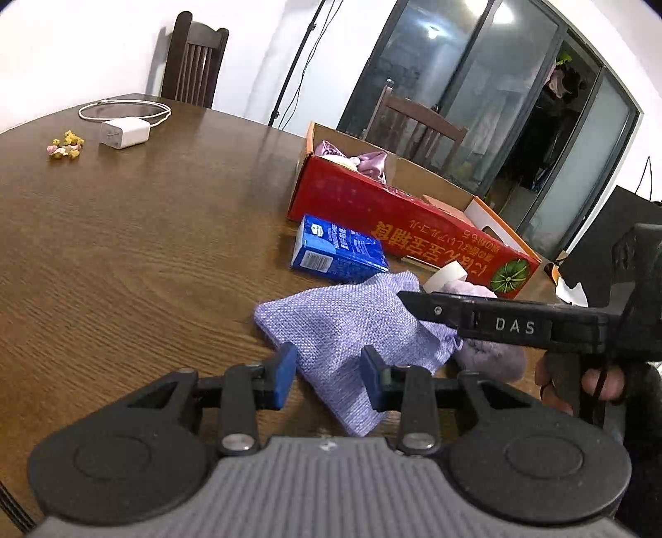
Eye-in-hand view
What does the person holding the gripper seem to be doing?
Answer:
They seem to be using hand-held grippers to handle a soft cloth on the table.
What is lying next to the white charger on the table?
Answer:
A coiled white cable
Give the depth of the lilac woven pouch at column 347, row 331 relative to the camera.
Answer:
0.162 metres.
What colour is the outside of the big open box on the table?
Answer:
The outside of the box is mostly red.
